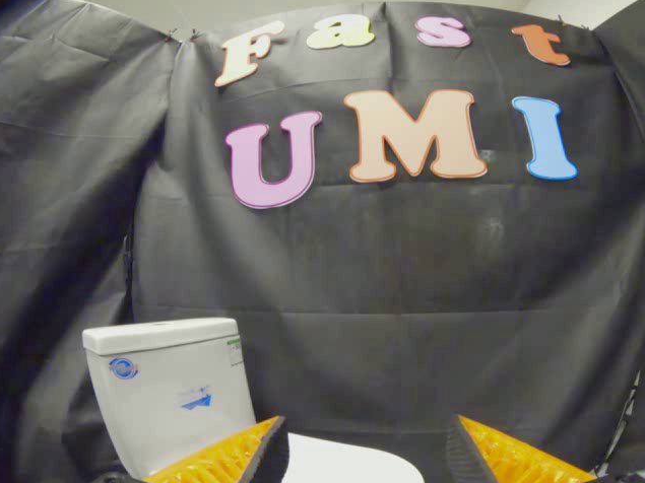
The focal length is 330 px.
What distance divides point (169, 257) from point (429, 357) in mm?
810

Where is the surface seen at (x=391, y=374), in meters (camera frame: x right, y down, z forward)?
(0.164, 0.375, 0.743)

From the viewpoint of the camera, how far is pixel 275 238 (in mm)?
875

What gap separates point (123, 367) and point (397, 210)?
71.3 centimetres

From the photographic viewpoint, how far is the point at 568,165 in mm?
688

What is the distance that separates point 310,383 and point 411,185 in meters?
0.63

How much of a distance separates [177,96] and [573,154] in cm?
128.3

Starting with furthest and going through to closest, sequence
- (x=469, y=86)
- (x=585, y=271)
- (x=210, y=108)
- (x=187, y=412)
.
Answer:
(x=210, y=108), (x=469, y=86), (x=585, y=271), (x=187, y=412)

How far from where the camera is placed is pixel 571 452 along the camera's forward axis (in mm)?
552

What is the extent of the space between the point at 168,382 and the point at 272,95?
35.63 inches

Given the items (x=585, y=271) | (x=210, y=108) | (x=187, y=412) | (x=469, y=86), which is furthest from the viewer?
(x=210, y=108)

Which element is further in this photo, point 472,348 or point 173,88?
point 173,88

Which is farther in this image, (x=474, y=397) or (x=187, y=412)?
(x=474, y=397)

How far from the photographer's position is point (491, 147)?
2.445 ft

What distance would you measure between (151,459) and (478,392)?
797mm

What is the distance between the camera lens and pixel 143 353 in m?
0.53

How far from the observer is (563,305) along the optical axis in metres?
0.67

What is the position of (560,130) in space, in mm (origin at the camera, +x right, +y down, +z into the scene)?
(625, -394, 705)

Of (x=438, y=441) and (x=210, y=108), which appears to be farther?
(x=210, y=108)

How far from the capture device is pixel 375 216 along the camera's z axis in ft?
2.63

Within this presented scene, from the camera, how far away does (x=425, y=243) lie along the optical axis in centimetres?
76.6

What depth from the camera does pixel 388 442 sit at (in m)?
0.71

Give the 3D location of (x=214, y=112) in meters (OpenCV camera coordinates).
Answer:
(-0.370, -0.504, 0.998)
